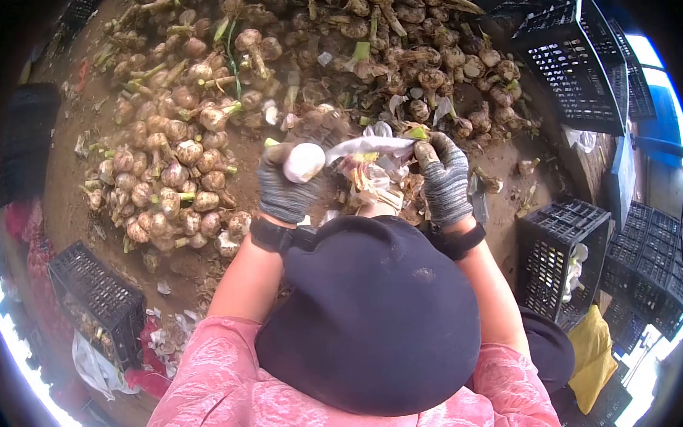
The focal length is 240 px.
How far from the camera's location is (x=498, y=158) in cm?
52.2

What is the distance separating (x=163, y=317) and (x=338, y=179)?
2.370 ft

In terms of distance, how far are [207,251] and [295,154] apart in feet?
1.398

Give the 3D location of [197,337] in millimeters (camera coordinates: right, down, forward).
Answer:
(-185, 154, 227)

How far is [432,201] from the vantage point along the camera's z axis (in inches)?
10.55

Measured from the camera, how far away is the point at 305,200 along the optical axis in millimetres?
309

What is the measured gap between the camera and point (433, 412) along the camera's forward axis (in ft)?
0.391

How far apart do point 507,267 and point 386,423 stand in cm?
76.9

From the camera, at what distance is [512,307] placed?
23.5 cm

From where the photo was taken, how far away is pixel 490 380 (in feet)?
0.604

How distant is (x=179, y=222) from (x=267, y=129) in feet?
0.900

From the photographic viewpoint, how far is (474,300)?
11.1 cm

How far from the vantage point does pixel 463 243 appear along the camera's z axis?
259 mm

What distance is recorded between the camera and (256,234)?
0.958ft

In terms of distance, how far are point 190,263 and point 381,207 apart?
1.668 feet

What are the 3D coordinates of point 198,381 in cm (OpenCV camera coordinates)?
(-13.2, 14.9, 14.3)

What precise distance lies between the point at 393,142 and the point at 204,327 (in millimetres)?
338

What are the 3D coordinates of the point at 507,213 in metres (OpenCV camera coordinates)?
(0.491, -0.010, 0.572)
